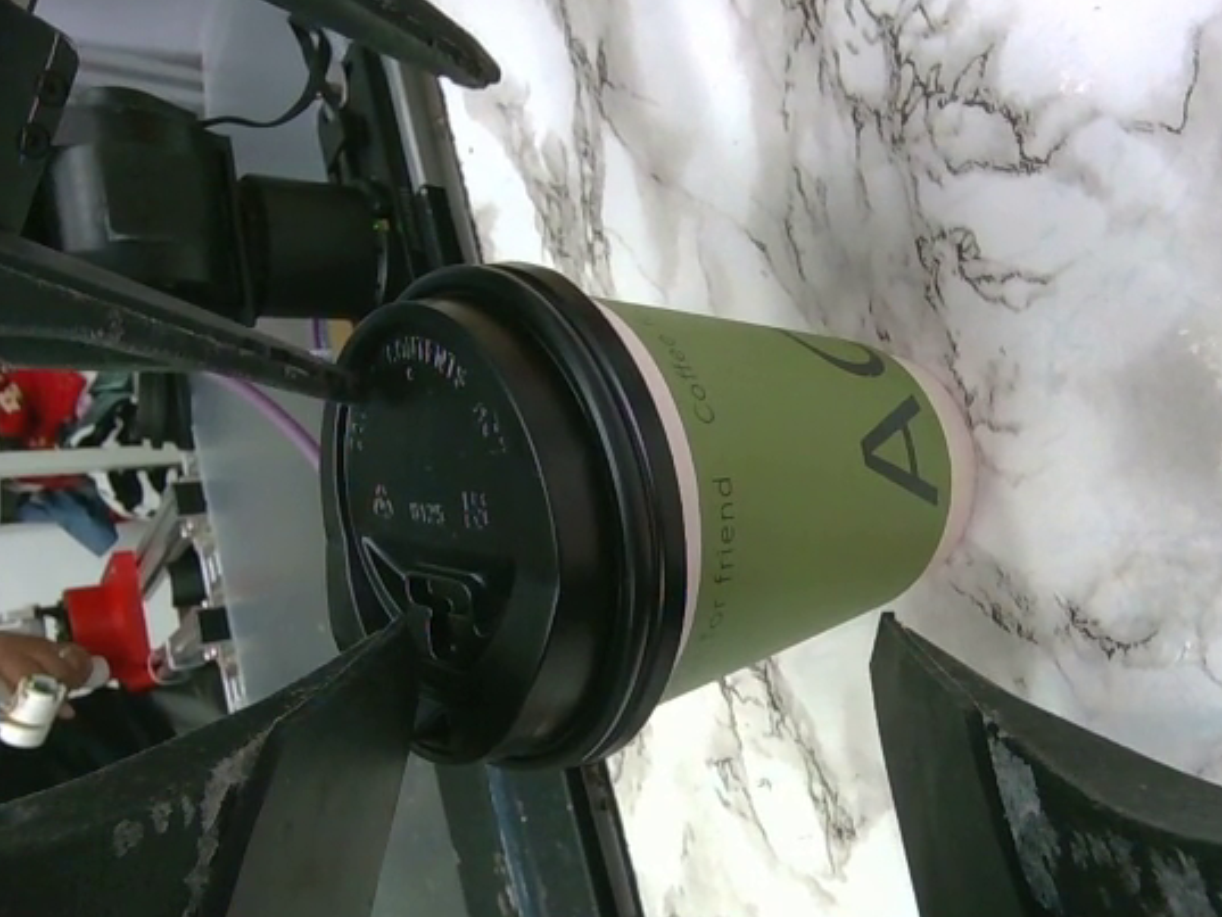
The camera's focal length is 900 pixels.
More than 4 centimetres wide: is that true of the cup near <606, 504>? Yep
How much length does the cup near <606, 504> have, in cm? I'd say 13.5 centimetres.
